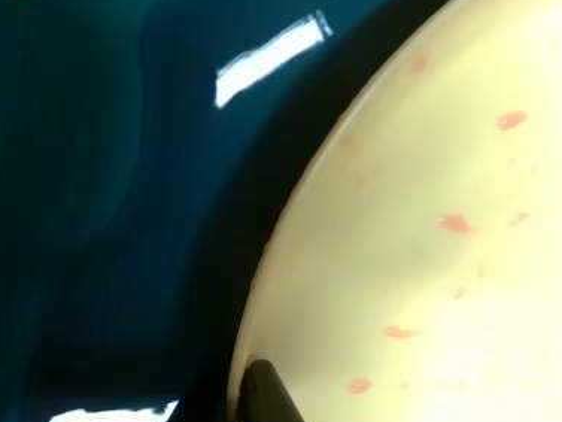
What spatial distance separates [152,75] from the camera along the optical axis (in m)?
0.08

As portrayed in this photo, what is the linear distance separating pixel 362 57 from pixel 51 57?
54 millimetres

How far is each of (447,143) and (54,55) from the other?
0.07m

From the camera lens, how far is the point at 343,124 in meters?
0.09

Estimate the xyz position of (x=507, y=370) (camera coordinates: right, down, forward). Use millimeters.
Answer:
(51, 36, 115)

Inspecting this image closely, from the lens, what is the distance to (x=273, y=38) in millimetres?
84

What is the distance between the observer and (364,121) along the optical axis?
0.09 m

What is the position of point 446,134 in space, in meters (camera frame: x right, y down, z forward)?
(0.032, -0.015, 0.097)

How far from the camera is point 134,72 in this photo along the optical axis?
79 millimetres

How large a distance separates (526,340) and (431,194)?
0.145ft

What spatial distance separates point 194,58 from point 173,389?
6.5cm

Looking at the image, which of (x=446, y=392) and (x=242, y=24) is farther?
(x=446, y=392)

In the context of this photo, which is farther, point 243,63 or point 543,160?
point 543,160

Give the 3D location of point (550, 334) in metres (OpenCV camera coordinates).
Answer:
(0.061, 0.028, 0.115)

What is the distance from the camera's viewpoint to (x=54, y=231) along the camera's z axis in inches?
3.23

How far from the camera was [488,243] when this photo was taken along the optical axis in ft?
0.34

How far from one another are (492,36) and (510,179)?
0.093ft

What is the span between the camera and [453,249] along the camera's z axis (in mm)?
103

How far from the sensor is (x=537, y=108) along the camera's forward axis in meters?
0.10

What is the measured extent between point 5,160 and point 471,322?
9.9 cm
